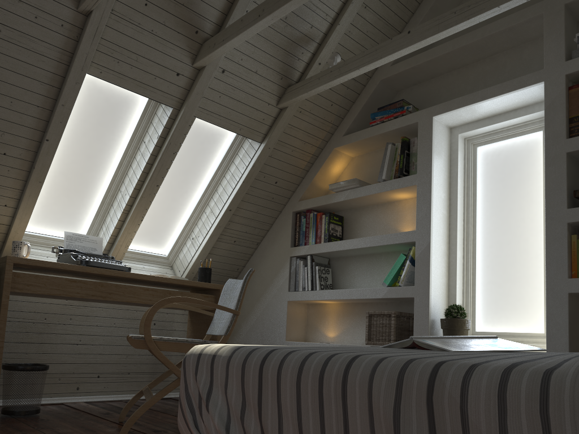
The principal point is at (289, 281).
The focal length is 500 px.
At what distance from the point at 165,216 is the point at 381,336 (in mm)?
1763

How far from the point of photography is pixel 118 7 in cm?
229

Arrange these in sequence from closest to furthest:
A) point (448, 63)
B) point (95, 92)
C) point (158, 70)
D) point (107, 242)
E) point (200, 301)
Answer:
point (200, 301), point (158, 70), point (95, 92), point (448, 63), point (107, 242)

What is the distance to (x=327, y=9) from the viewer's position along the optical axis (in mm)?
2754

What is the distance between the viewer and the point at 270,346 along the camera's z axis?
967 millimetres

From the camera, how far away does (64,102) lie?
2.43 metres

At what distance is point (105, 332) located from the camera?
3322 millimetres

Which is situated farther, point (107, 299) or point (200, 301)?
point (107, 299)

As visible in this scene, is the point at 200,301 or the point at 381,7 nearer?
the point at 200,301

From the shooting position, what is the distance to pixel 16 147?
8.24ft

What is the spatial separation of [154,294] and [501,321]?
203cm

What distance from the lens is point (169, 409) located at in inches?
120

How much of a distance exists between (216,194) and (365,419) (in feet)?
9.78

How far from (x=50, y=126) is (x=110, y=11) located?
0.63 metres

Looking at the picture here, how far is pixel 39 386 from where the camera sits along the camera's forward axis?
8.57ft

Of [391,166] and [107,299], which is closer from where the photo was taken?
[107,299]

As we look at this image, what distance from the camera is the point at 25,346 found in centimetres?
298

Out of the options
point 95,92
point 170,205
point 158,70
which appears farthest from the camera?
point 170,205

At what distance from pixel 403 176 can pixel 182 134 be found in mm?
1318

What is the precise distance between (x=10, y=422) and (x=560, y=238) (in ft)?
8.97

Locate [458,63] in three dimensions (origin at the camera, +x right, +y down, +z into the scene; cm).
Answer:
(99, -129, 293)

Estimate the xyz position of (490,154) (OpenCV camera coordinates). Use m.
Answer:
(1.19, -0.75, 2.95)

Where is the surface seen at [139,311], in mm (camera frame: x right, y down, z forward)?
(-1052, 212, 3499)
